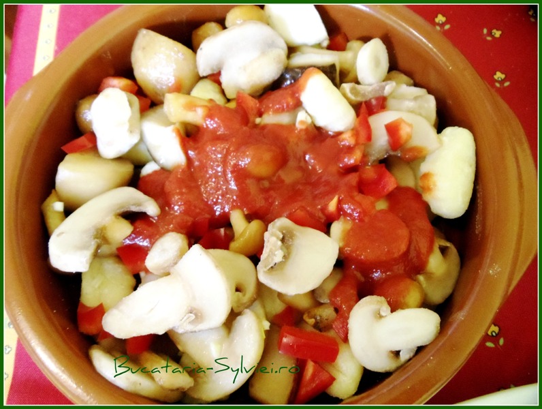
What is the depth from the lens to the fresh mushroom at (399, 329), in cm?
30.4
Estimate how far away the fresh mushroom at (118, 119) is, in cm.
35.0
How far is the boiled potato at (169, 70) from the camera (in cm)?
37.1
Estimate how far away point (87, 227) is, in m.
0.326
